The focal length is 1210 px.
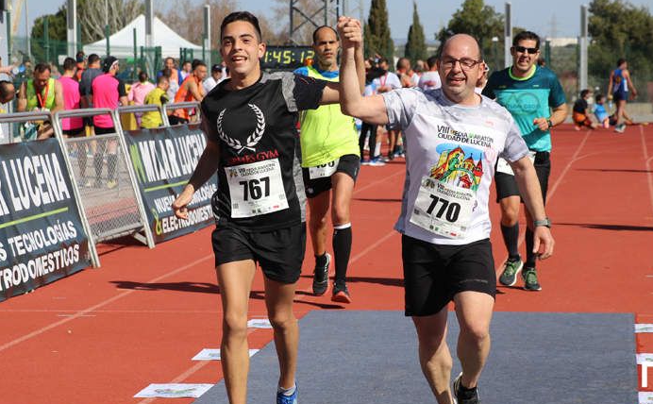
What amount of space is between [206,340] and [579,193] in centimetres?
1188

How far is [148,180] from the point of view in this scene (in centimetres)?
1391

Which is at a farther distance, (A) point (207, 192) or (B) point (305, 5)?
(B) point (305, 5)

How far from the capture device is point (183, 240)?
1423 centimetres

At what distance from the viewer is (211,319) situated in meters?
9.30

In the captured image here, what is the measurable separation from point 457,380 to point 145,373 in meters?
2.47

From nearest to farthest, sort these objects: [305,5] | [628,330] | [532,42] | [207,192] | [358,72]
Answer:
[358,72], [628,330], [532,42], [207,192], [305,5]

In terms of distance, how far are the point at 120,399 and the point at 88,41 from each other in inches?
2901

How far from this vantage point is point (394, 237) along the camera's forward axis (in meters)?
14.1

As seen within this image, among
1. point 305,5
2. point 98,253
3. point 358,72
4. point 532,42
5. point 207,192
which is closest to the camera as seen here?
point 358,72

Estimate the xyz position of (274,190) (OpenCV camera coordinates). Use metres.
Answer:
(-0.26, -0.06, 5.90)

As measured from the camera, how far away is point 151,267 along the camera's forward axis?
39.9ft

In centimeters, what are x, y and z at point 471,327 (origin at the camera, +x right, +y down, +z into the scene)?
(65, 56, 543)

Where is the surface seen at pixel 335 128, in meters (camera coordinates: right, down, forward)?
(0.07, -0.60, 9.87)

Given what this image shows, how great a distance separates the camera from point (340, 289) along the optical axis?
9.91 metres

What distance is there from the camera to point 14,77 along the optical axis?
91.9 feet

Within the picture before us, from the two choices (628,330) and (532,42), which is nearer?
(628,330)

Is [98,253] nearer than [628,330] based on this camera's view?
No

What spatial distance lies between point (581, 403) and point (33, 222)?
20.1 feet

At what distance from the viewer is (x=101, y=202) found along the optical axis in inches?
503

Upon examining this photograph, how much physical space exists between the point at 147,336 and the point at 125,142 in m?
5.22

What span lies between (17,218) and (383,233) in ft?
16.6

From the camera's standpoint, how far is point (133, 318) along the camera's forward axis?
371 inches
